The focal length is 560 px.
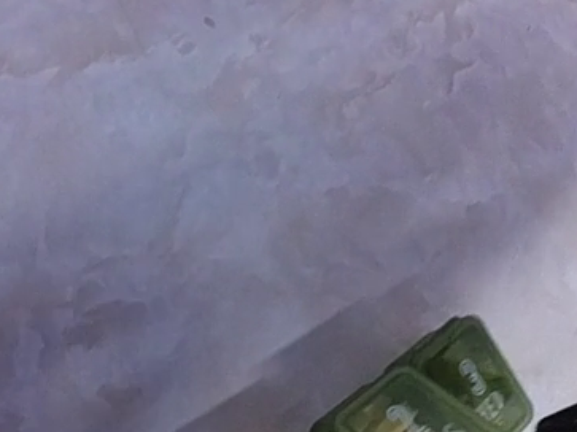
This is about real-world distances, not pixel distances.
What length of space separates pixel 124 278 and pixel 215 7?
0.105 metres

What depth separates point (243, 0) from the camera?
201mm

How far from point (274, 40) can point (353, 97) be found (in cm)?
3.6

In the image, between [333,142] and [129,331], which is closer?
[129,331]

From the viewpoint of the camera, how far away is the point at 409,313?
17.8 cm

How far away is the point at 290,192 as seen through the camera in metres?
0.179

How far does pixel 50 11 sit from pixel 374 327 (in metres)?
0.151

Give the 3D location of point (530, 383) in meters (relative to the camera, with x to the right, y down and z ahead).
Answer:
(0.088, 0.061, 0.185)

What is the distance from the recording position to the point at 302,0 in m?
0.211

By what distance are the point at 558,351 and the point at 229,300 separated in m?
0.128

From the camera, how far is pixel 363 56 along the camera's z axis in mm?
211

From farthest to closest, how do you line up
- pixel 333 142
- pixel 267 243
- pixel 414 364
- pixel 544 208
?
pixel 544 208 > pixel 333 142 > pixel 267 243 > pixel 414 364

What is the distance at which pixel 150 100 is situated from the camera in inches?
6.84

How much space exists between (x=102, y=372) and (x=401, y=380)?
7.9 cm

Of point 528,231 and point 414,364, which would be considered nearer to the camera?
point 414,364

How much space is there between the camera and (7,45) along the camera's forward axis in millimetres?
163

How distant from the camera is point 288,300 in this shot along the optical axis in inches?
6.53

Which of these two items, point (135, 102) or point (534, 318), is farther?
point (534, 318)

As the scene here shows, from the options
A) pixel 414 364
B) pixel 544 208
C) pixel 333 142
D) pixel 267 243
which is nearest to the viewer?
pixel 414 364

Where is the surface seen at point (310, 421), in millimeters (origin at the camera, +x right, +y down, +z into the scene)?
(6, 59, 155)

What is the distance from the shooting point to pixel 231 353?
155 mm

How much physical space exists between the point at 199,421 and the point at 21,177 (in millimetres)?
86

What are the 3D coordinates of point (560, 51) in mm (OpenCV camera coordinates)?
(142, -86, 263)
